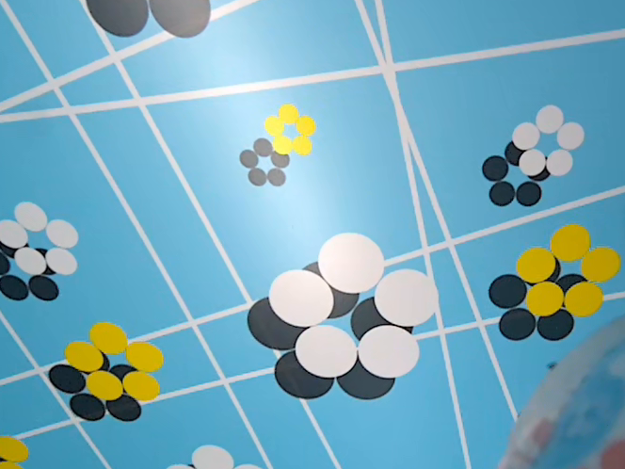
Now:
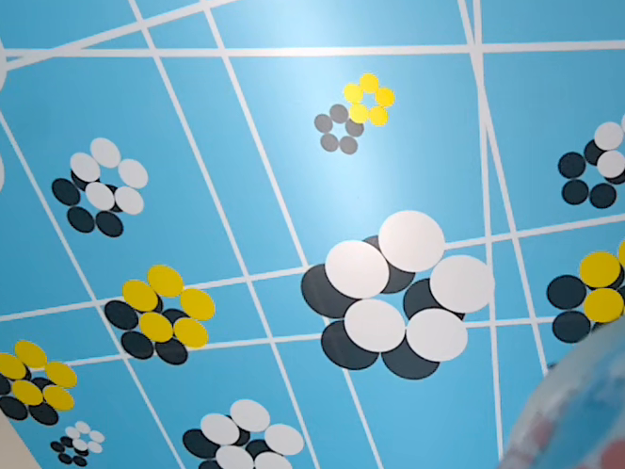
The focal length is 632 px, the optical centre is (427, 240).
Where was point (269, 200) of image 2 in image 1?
[205, 241]
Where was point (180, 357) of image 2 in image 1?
[133, 412]
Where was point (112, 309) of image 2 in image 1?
[57, 374]
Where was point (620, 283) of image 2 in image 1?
[557, 276]
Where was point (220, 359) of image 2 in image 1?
[174, 408]
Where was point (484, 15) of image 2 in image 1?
[391, 36]
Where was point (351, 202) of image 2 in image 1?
[287, 232]
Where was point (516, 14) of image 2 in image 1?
[421, 31]
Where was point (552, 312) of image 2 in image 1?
[497, 312]
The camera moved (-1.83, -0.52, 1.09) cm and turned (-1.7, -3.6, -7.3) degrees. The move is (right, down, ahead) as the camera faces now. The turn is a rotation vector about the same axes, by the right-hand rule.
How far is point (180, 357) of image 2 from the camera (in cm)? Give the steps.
Match in image 1: (133, 412)
Lens distortion: small, but non-square pixels can throw off triangulation
Depth by eye: about 60.5 cm
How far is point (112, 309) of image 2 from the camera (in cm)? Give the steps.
Match in image 1: (57, 374)
Lens distortion: small, but non-square pixels can throw off triangulation
Depth by eye: about 58.5 cm
